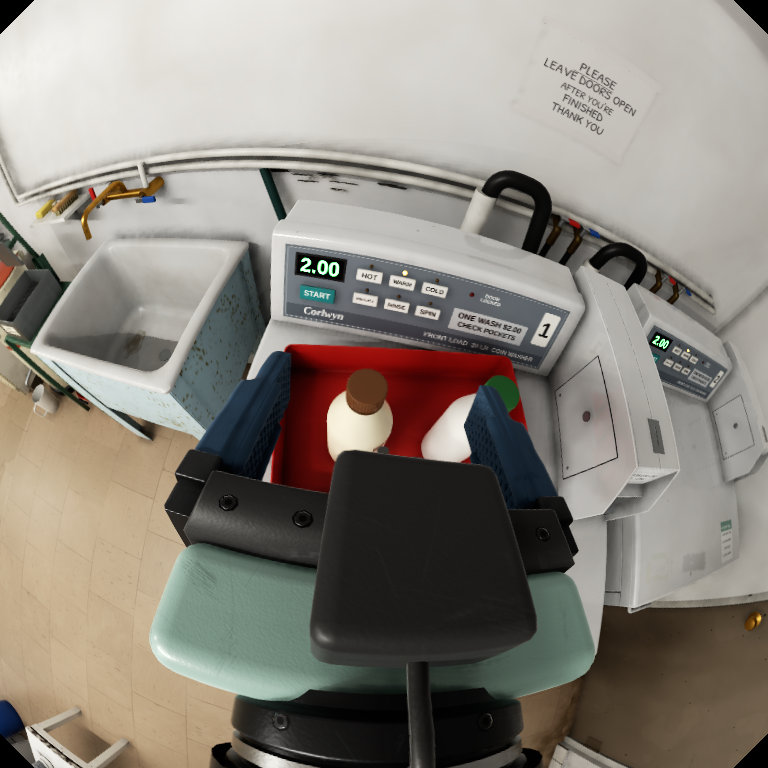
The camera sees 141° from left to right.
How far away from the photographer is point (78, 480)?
3.346 ft

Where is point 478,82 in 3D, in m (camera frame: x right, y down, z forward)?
(0.188, -0.600, 0.395)

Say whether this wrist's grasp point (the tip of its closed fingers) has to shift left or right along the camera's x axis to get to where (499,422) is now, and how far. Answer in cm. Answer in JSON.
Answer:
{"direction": "right", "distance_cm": 5.0}

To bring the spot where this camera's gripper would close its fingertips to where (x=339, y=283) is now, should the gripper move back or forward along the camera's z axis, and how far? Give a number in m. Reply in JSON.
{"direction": "forward", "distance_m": 0.322}

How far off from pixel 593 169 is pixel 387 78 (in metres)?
0.501

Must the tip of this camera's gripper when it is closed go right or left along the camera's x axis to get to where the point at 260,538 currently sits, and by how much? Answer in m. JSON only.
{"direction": "left", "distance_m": 0.026}

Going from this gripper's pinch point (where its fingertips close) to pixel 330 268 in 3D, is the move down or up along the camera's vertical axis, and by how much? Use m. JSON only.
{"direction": "up", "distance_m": 0.184}

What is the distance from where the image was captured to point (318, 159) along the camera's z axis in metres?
0.603

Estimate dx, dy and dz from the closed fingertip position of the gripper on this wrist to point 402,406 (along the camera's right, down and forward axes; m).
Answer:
(0.030, 0.032, 0.335)

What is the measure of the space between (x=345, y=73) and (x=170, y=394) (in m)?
0.786

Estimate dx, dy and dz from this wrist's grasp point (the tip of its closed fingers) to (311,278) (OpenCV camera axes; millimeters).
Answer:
(-117, -174, 318)

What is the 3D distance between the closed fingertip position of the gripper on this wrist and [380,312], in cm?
37.3

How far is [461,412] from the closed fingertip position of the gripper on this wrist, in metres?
0.201

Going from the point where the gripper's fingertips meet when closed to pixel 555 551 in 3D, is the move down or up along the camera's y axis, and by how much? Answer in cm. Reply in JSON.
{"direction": "down", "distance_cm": 3.9}

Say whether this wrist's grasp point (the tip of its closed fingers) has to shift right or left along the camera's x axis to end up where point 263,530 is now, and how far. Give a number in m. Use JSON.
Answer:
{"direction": "left", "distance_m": 0.025}

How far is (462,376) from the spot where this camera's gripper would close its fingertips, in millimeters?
403

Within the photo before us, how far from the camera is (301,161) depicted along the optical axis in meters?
0.583

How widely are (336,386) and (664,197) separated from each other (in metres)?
0.932

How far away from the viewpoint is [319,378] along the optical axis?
0.494 m

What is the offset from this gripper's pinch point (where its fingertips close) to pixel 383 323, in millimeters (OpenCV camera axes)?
(-1, -107, 366)
